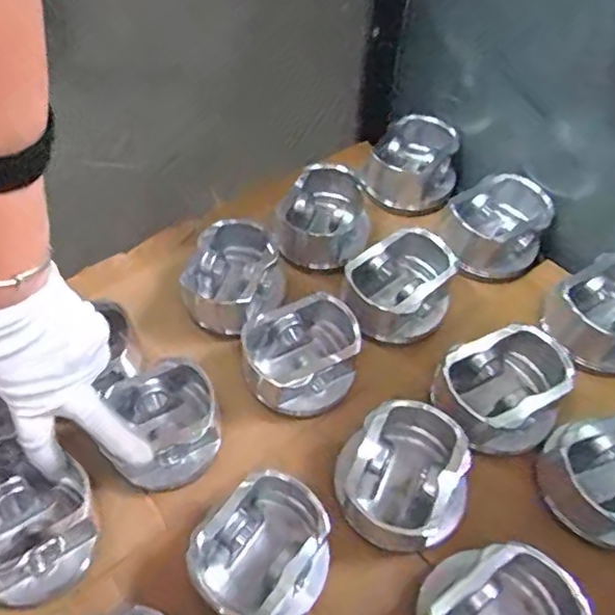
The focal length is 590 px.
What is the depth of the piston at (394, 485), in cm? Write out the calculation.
Edge pixels: (402, 399), (402, 553)
Actual span ~ 11.2 cm
Span in the image = 553 - 399 = 154 px
Distance from the camera = focal length * actual span / span in the image = 590 * 11.2 / 154 = 42.9 cm
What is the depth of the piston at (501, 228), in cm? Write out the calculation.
Edge pixels: (455, 255), (550, 196)
Actual span ~ 10.5 cm
Span in the image = sqrt((550 - 455)**2 + (255 - 196)**2) = 112 px
Distance from the camera = focal length * actual span / span in the image = 590 * 10.5 / 112 = 55.3 cm
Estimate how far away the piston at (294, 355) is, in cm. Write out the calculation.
Edge pixels: (306, 296), (305, 417)
Actual span ~ 10.2 cm
Span in the image = sqrt((306 - 305)**2 + (417 - 296)**2) = 121 px
Distance from the camera = focal length * actual span / span in the image = 590 * 10.2 / 121 = 49.7 cm
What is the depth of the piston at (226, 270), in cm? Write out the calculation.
Edge pixels: (231, 218), (231, 337)
Actual span ~ 10.8 cm
Span in the image = 337 - 218 = 119 px
Distance from the camera = focal length * actual span / span in the image = 590 * 10.8 / 119 = 53.5 cm
